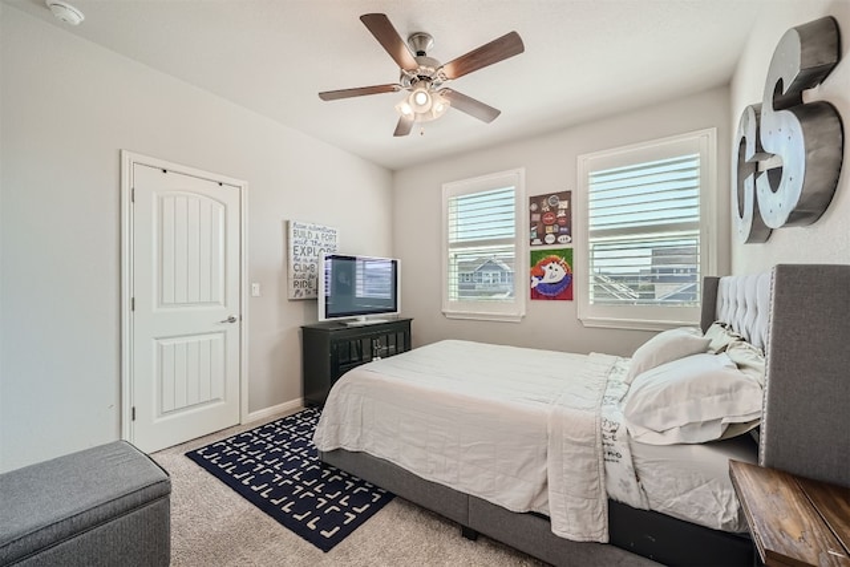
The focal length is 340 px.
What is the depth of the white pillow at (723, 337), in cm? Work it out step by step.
Endpoints: (709, 349), (735, 332)
Actual size ≈ 16.3 cm
Size in pixels = √((735 - 709)² + (349 - 332)²) = 31 px
Depth = focal length × actual size / size in pixels = 340 × 16.3 / 31 = 178.8 cm
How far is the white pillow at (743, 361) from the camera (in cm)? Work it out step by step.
Endpoints: (727, 347), (766, 377)
Actual size ≈ 19.6 cm
Size in pixels = √((766 - 727)² + (377 - 347)²) = 49 px
Depth = focal length × actual size / size in pixels = 340 × 19.6 / 49 = 136.0 cm
